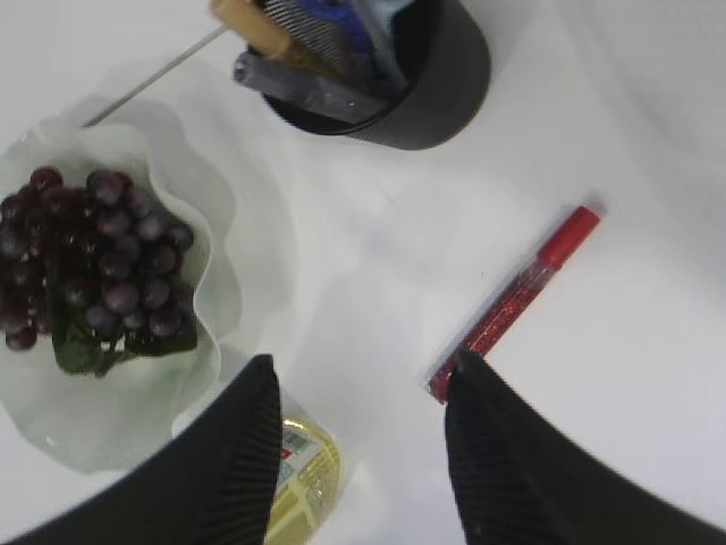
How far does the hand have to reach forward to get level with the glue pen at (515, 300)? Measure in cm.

Around 14.8cm to go.

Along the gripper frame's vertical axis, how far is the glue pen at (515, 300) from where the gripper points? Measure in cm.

It's 6.8cm down in the gripper's frame.

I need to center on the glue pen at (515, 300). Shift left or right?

That's right.

